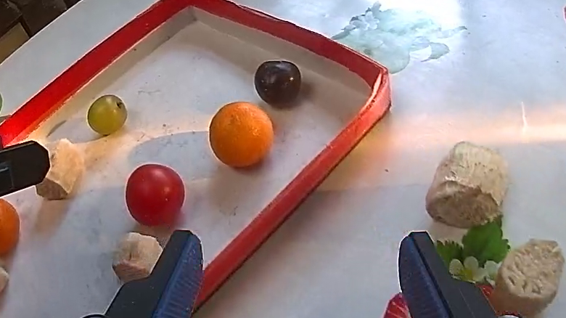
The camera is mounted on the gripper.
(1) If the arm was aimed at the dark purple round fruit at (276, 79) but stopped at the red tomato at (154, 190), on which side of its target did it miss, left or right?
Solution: Left
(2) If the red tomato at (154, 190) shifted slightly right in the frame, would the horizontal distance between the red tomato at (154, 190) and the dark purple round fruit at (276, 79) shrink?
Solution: Yes
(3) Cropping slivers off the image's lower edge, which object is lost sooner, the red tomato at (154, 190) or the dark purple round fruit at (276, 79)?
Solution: The red tomato
